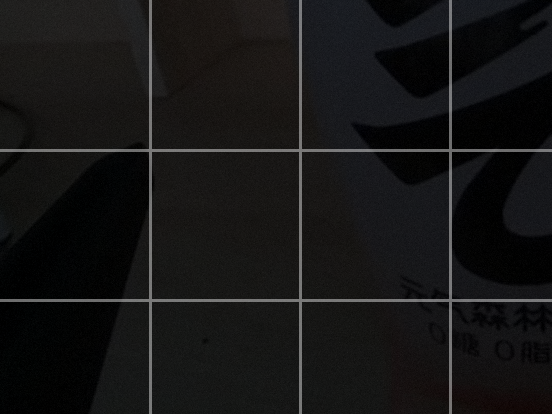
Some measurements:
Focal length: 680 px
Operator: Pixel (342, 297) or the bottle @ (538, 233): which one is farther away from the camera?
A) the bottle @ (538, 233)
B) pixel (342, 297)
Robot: B
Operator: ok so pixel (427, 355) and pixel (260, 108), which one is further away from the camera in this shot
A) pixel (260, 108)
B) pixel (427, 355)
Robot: A
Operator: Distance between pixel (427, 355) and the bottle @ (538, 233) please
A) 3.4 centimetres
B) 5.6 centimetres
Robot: A
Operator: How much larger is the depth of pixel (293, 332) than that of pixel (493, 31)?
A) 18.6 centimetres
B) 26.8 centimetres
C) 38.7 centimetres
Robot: A
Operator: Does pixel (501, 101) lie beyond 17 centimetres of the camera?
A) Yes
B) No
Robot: B
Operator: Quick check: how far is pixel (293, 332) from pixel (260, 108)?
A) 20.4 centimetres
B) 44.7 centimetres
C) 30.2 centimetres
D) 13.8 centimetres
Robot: A
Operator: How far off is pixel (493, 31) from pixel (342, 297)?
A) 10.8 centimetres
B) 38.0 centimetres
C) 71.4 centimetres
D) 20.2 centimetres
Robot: D
